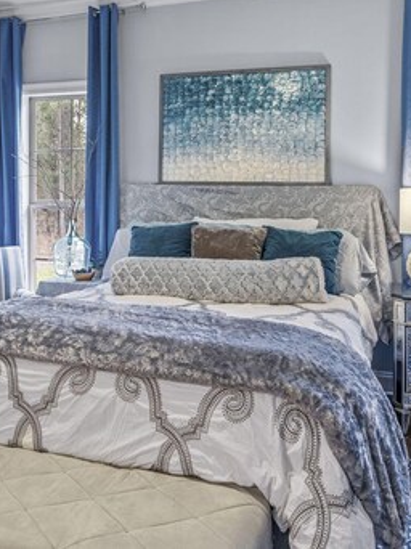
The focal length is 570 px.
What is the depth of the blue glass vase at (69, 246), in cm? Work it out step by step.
Opposite edges: (69, 220), (71, 278)
True size ~ 38.4 cm
Apparent size = sqrt((71 - 69)**2 + (278 - 220)**2) = 58 px
Distance = focal length * true size / apparent size = 570 * 38.4 / 58 = 377.4 cm
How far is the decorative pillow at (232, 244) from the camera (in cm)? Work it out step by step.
Opposite edges: (191, 240), (263, 244)
True size ~ 38.4 cm
Apparent size = sqrt((263 - 191)**2 + (244 - 240)**2) = 72 px
Distance = focal length * true size / apparent size = 570 * 38.4 / 72 = 304.0 cm
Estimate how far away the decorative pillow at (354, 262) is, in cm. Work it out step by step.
Opposite edges: (348, 231), (348, 295)
True size ~ 34.0 cm
Apparent size = 295 - 231 = 64 px
Distance = focal length * true size / apparent size = 570 * 34.0 / 64 = 302.8 cm
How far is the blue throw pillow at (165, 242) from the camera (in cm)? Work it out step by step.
Opposite edges: (129, 240), (191, 240)
True size ~ 35.2 cm
Apparent size = 191 - 129 = 62 px
Distance = focal length * true size / apparent size = 570 * 35.2 / 62 = 323.6 cm
